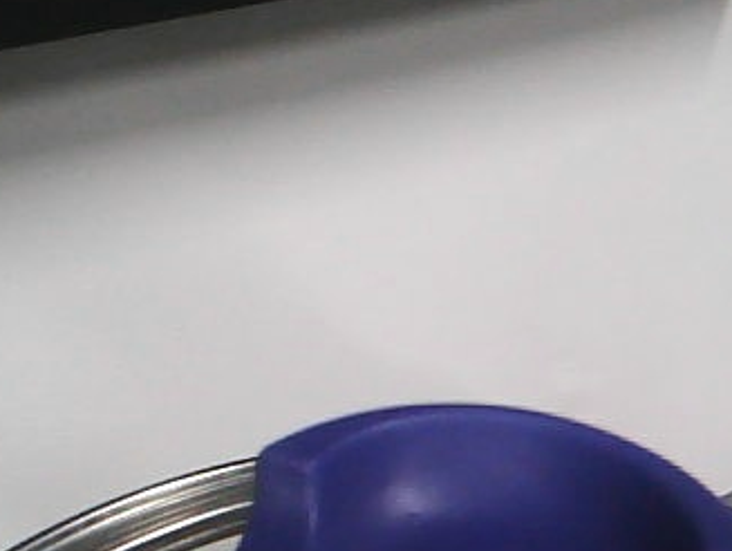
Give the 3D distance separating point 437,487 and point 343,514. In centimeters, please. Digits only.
1.2
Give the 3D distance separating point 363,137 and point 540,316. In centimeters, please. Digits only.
12.0
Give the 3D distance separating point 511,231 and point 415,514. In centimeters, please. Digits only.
33.0
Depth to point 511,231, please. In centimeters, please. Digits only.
44.4
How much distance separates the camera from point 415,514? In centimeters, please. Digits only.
12.1
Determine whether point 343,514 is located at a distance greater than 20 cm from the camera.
No.
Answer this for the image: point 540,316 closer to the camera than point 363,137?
No.
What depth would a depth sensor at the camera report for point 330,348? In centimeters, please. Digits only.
41.8
